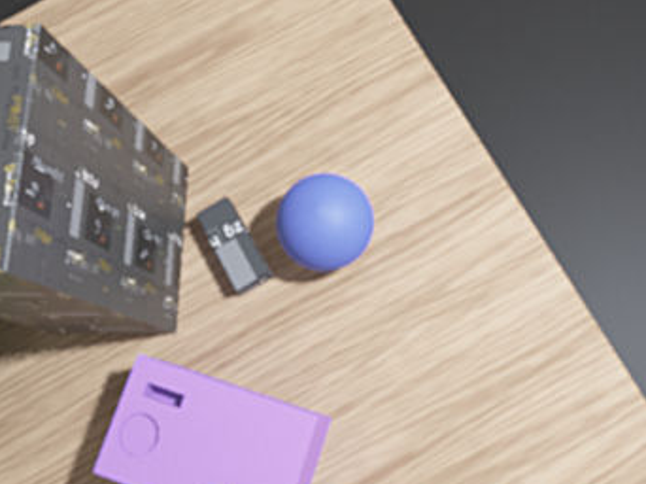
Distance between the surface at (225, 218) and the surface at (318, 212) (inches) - 2.9 inches
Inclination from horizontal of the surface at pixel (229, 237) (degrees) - 0 deg
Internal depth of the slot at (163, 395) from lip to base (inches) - 0.6 inches
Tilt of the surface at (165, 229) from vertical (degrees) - 0 deg
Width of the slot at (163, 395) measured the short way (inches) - 0.3 inches
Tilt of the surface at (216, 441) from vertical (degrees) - 90 deg
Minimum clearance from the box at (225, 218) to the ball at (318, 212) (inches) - 0.7 inches
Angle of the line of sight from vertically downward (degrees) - 16 deg
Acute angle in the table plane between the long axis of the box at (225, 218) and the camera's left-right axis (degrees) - 61 deg
